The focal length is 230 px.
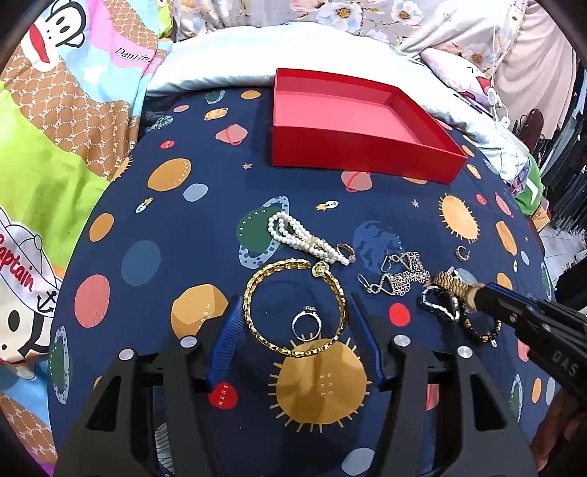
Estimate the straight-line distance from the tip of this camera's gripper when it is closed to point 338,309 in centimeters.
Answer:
4.3

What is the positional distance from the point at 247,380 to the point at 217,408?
0.03 meters

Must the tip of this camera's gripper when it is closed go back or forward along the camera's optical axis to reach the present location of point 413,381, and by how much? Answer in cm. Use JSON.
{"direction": "back", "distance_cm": 7.7}

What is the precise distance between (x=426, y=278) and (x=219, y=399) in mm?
187

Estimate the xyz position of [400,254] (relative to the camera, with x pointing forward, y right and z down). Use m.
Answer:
(0.185, 0.094, 0.014)

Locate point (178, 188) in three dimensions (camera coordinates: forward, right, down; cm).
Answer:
(20.3, -11.7, -5.1)

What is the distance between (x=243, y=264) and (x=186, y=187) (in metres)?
0.11

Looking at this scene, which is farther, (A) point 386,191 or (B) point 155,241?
(A) point 386,191

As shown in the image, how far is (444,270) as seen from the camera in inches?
7.08

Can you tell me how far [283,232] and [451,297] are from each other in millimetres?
155

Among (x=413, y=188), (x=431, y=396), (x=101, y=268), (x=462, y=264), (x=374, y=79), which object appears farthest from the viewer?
(x=374, y=79)

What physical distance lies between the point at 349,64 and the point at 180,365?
65.7 cm

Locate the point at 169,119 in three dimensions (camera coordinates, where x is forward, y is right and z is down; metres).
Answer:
(0.287, -0.201, -0.191)

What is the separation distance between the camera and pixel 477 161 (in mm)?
326

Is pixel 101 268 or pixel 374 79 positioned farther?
pixel 374 79

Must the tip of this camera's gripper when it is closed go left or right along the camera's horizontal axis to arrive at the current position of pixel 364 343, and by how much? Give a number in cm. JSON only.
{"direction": "right", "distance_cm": 3.0}

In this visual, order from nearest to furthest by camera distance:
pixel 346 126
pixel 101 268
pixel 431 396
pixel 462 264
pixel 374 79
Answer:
pixel 431 396 → pixel 101 268 → pixel 462 264 → pixel 346 126 → pixel 374 79

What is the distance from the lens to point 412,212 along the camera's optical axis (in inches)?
8.44

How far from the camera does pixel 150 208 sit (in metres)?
0.19

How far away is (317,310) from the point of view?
0.15 metres

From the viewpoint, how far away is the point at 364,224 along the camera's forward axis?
198 mm

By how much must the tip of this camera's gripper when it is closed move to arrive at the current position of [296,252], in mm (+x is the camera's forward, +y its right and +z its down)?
(46, 3, -23)

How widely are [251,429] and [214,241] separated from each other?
143mm

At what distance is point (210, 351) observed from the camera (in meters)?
0.07

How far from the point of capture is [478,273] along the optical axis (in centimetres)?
18.0

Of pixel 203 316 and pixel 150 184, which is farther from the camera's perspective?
pixel 150 184

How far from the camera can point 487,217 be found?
231 millimetres
